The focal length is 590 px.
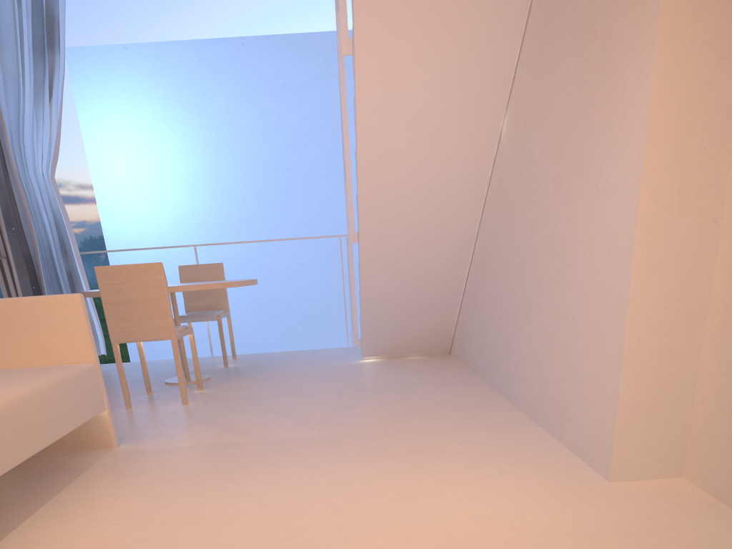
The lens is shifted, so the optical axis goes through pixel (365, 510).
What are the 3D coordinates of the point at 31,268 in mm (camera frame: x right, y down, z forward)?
(-1407, -1021, 2476)

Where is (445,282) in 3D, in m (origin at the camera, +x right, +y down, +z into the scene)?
(0.27, -0.78, 2.01)

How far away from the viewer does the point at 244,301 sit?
8.45 metres

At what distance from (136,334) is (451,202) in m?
0.99

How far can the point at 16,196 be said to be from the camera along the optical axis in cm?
242

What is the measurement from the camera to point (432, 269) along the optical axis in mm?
1942

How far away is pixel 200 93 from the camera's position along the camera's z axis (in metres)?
7.46

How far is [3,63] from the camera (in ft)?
7.32

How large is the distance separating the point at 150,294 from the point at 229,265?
23.8ft

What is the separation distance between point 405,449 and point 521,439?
253 mm

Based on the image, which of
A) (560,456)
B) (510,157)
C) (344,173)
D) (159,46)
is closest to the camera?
(560,456)

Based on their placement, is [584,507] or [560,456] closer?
[584,507]

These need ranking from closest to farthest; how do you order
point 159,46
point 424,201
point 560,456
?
point 560,456 → point 424,201 → point 159,46

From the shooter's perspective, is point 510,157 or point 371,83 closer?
point 371,83

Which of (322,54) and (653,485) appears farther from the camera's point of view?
(322,54)

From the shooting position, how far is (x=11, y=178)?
94.4 inches

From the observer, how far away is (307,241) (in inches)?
322

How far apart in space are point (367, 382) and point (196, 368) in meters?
0.58

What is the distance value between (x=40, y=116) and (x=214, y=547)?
2.41 m

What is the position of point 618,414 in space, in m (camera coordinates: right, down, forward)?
(0.41, -0.16, 0.96)

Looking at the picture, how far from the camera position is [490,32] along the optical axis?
1250 millimetres

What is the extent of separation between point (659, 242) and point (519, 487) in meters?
0.42

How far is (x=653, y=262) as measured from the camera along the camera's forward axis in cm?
87
